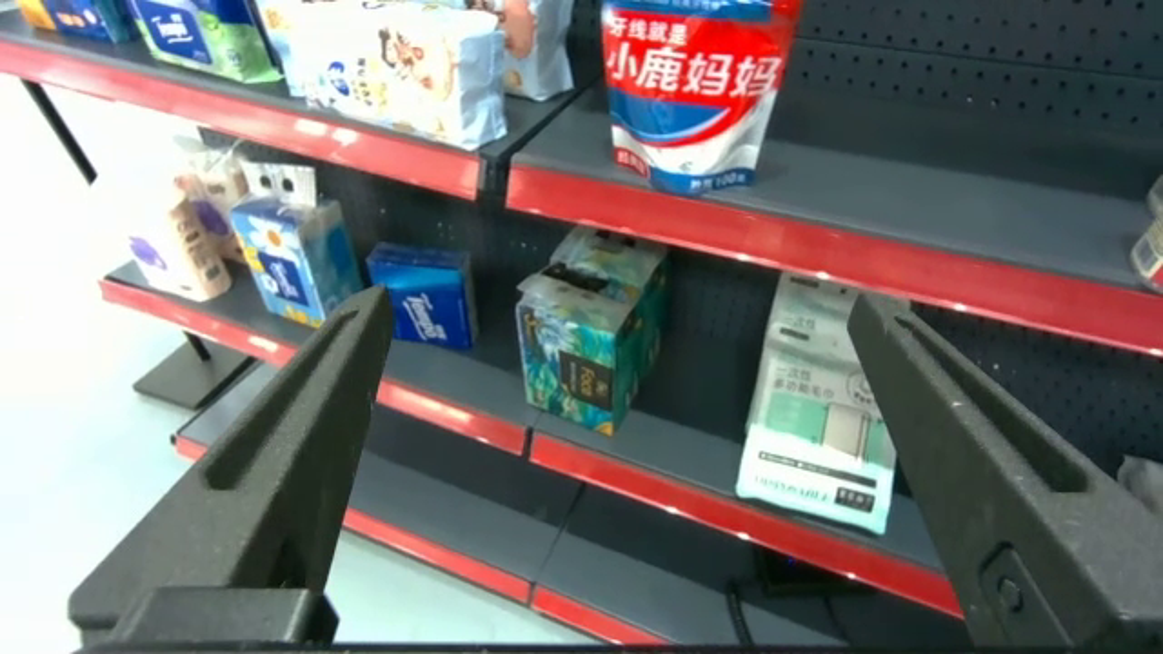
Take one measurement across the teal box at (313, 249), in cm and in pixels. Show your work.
Actual size ≈ 15.1 cm
Edge pixels: (252, 272), (348, 237)
Size in pixels = sqrt((348 - 252)^2 + (272 - 237)^2) = 102 px
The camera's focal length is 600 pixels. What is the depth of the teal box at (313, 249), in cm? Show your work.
Distance from the camera = focal length * actual size / size in pixels = 600 * 15.1 / 102 = 88.8 cm
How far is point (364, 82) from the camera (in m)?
0.542
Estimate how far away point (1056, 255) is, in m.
0.441
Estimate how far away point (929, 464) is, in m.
0.095
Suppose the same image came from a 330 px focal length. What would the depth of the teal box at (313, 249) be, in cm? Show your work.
Distance from the camera = focal length * actual size / size in pixels = 330 * 15.1 / 102 = 48.9 cm
